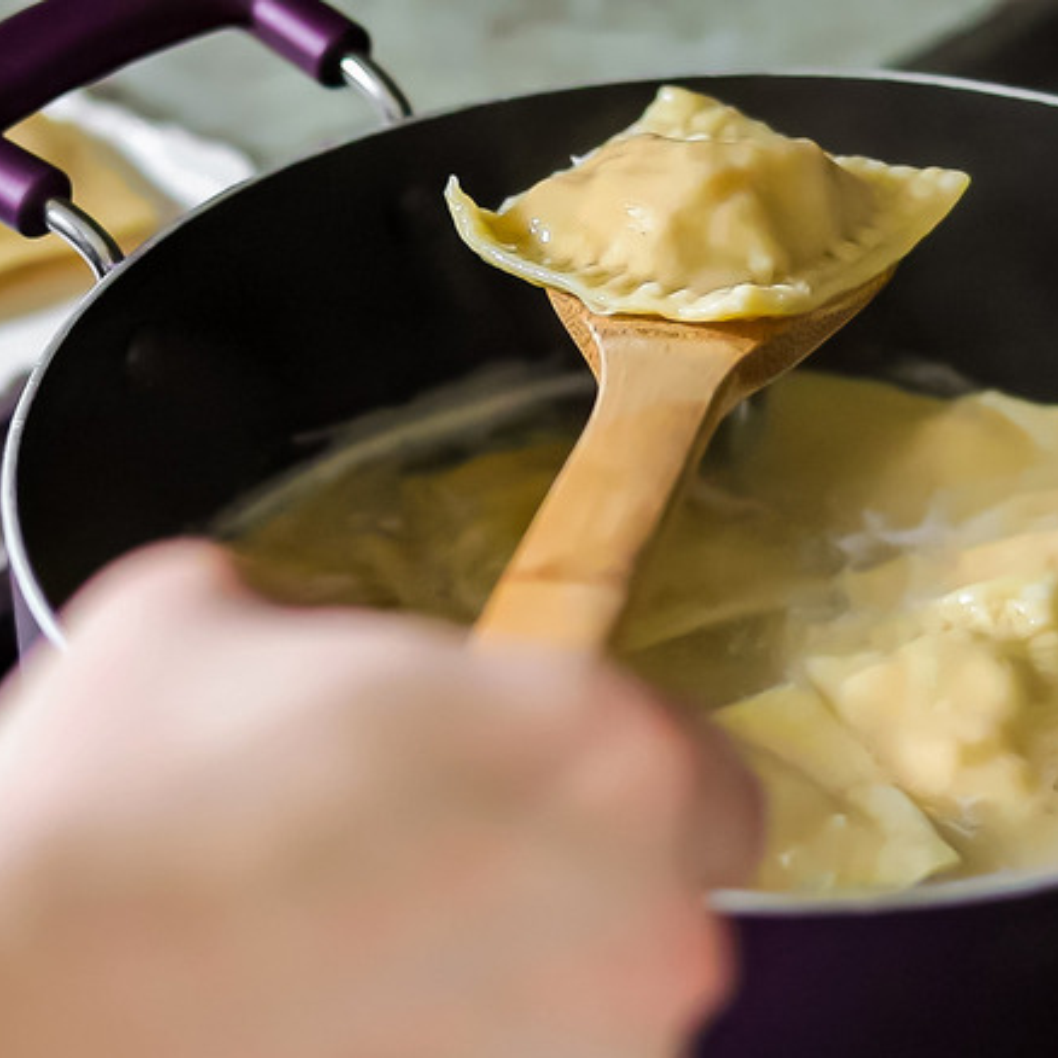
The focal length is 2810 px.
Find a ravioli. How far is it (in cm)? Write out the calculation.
Position in the image: (711, 218)
Endpoints: (455, 223), (957, 199)
Size in pixels = sqrt((957 - 455)^2 + (223 - 199)^2) = 503 px
Real size: about 8.5 cm
Depth = focal length * real size / size in pixels = 2810 * 8.5 / 503 = 47.5 cm
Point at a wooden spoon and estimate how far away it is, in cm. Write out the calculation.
Position in the image: (638, 457)
Endpoints: (503, 641), (885, 274)
Size in pixels = sqrt((885 - 503)^2 + (641 - 274)^2) = 530 px
Real size: about 8.3 cm
Depth = focal length * real size / size in pixels = 2810 * 8.3 / 530 = 44.0 cm
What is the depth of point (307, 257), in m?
0.533
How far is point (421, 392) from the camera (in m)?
0.575
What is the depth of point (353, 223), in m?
0.534
